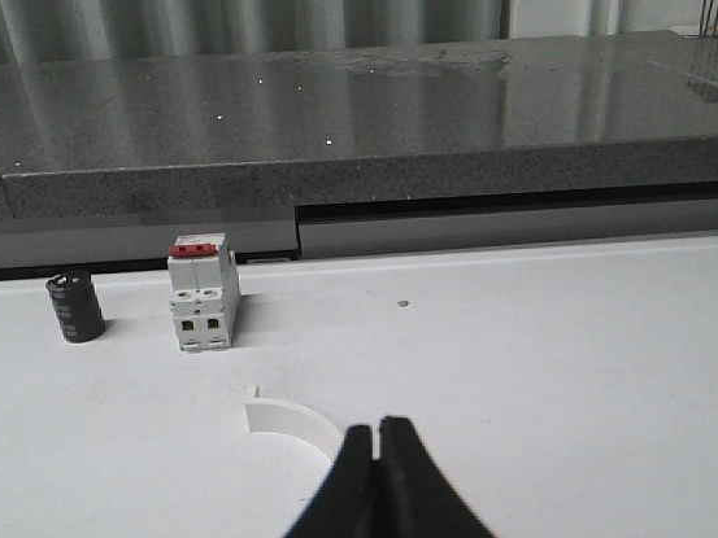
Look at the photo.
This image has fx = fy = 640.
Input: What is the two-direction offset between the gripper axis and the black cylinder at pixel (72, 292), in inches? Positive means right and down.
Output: [-8.7, 3.5]
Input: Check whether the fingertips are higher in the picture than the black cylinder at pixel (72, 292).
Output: no
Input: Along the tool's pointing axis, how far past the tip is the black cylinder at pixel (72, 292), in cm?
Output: 33.2
